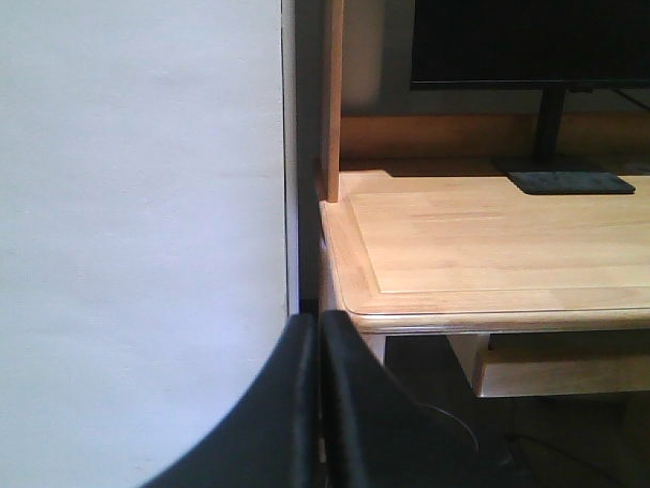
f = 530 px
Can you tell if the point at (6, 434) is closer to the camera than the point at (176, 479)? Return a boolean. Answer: false
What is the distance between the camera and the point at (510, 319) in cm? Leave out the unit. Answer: 53.1
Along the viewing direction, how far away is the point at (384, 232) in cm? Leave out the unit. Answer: 69.7
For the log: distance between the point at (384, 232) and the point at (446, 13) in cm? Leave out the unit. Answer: 33.4
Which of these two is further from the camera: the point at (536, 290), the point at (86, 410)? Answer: point at (86, 410)
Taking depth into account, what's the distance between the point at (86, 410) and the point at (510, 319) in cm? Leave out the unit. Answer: 73.6
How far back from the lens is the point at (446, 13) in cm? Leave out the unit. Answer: 75.3
